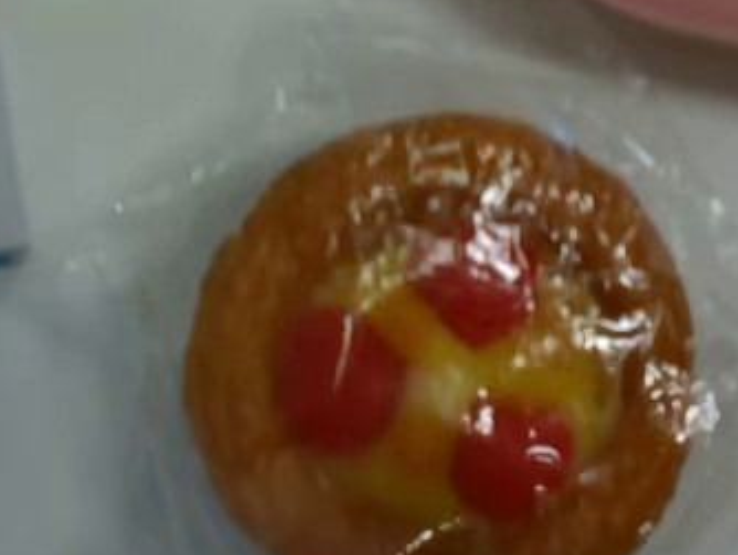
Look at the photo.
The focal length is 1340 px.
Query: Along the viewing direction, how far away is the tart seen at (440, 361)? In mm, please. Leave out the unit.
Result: 187
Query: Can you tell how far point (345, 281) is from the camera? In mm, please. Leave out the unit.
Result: 188
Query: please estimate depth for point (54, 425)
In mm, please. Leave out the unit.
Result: 213
